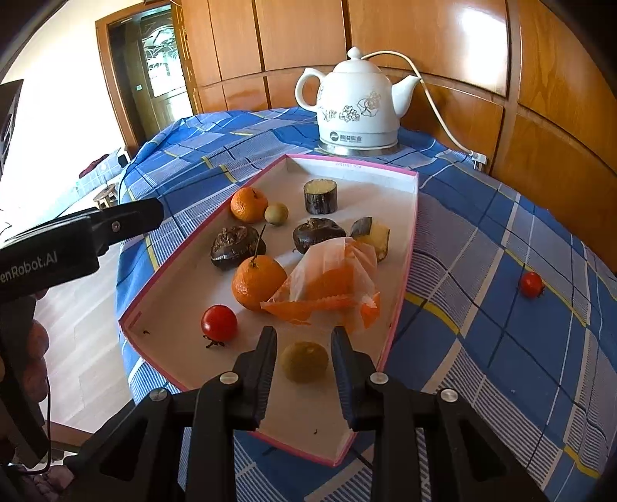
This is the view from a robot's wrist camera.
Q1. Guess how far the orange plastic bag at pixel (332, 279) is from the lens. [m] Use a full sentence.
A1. The camera is separated from the orange plastic bag at pixel (332, 279) by 0.137 m.

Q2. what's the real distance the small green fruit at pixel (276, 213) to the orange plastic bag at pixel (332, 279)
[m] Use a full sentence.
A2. The straight-line distance between the small green fruit at pixel (276, 213) and the orange plastic bag at pixel (332, 279) is 0.122 m.

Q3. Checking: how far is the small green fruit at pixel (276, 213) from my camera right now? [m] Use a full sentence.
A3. Looking through the camera, the small green fruit at pixel (276, 213) is about 0.232 m away.

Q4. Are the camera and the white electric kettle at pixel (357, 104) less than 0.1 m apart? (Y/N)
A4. N

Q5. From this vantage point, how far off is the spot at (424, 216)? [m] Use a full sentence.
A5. The spot at (424, 216) lies at roughly 0.238 m from the camera.

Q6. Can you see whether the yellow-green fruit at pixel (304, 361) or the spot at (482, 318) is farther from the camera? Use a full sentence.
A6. Comparing how far the yellow-green fruit at pixel (304, 361) and the spot at (482, 318) are from the camera, the farther is the spot at (482, 318).

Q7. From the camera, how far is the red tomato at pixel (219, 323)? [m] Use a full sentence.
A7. The camera sees the red tomato at pixel (219, 323) at a depth of 0.150 m.

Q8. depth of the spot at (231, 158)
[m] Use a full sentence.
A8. Relative to the camera, the spot at (231, 158) sits at a depth of 0.402 m.

